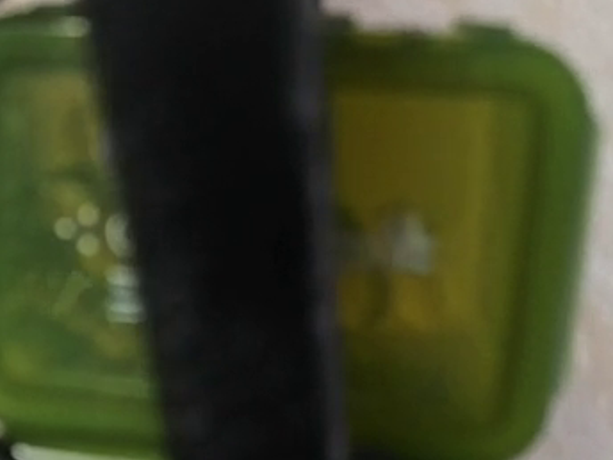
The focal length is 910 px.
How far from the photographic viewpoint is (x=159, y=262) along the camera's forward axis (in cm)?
4.2

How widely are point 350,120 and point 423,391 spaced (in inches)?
0.73

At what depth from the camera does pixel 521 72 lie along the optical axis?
0.177 feet

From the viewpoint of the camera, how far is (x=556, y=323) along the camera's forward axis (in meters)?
0.059

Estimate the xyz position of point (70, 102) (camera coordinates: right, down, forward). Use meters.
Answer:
(-0.014, -0.008, 0.054)

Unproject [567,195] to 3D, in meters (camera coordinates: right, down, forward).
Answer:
(0.016, -0.002, 0.056)

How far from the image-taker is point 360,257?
2.23 inches

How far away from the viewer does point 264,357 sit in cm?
4.6

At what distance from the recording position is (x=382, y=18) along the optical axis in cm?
32.3

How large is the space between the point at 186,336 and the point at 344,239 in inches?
0.59

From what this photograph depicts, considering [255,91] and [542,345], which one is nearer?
[255,91]

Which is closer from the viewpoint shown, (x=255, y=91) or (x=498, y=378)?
(x=255, y=91)

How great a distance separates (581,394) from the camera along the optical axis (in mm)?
298

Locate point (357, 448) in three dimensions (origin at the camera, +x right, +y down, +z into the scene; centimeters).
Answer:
(0.3, 1.4, 6.0)

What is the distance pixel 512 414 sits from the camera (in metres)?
0.060

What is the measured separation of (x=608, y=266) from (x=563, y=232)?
280 mm

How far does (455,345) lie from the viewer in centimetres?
5.9

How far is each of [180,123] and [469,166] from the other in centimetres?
2.2

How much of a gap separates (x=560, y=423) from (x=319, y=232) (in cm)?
26.9
